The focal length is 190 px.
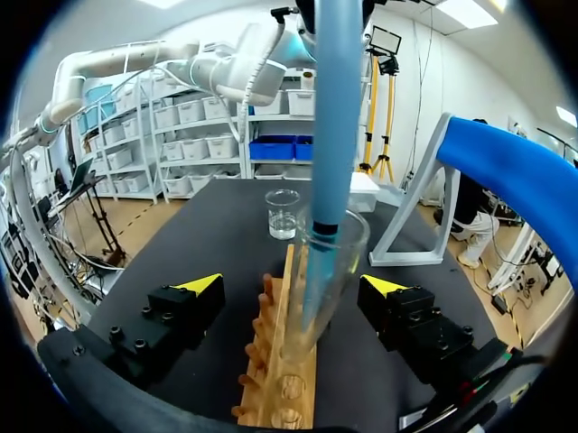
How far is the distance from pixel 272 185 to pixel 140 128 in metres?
2.186

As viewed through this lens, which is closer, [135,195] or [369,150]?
[369,150]

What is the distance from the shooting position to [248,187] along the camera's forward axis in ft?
1.999

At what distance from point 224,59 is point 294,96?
1321 mm

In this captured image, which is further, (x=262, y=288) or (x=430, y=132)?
(x=430, y=132)

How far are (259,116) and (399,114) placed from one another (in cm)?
166.1

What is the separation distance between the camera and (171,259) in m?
0.309

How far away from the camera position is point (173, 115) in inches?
62.83

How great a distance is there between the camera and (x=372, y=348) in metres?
0.176

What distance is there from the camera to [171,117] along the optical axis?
159.1 cm

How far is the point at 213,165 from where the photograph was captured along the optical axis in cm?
211.6

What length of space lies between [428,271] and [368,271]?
128mm

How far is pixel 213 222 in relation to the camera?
427 millimetres

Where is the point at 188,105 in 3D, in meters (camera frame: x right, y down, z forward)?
(-1.086, -1.089, 1.546)

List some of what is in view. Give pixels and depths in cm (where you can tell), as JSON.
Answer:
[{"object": "beaker", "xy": [282, 214]}, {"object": "rack", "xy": [284, 370], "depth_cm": 10.3}, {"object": "clear test tube", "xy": [323, 271]}]

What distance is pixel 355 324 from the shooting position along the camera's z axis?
21.2 cm

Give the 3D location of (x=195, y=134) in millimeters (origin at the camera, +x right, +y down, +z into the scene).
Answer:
(-1285, -1003, 2146)
